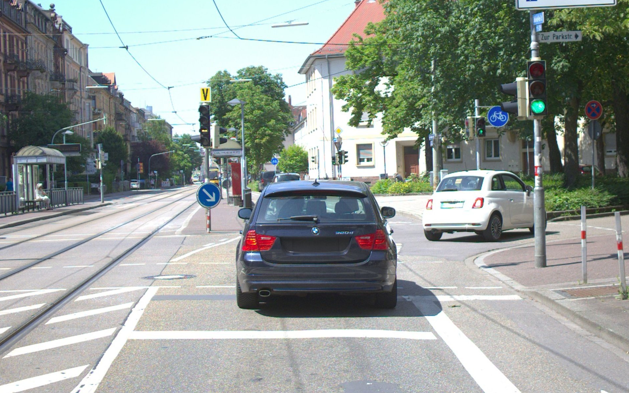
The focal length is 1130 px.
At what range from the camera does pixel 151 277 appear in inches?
644

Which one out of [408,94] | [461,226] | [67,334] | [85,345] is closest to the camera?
[85,345]

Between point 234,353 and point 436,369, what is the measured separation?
185 cm

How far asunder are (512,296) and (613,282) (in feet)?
4.76

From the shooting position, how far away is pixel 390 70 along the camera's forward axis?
254 feet

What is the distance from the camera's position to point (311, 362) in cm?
914

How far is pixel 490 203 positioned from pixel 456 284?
822 centimetres

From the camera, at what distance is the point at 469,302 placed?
13130 mm

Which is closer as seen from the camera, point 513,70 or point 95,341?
point 95,341

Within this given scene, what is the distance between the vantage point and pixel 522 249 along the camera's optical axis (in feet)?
71.1

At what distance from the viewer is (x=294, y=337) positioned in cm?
1040

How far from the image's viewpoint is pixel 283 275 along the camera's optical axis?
446 inches

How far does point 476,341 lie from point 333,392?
283 centimetres

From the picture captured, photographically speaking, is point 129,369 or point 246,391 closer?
point 246,391

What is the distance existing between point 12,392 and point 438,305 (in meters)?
6.25

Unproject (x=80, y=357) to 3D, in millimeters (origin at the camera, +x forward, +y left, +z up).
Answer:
(9304, 1925, -1315)

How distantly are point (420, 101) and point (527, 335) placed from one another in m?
54.2

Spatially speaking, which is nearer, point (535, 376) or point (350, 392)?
point (350, 392)

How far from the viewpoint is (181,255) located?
2071 centimetres

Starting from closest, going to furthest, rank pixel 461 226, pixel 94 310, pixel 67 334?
pixel 67 334
pixel 94 310
pixel 461 226

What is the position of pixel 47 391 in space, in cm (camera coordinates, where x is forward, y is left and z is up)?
(791, 186, -135)

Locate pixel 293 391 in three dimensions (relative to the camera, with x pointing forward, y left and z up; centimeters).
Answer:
(789, 15, -135)

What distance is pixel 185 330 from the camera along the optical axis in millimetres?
10912
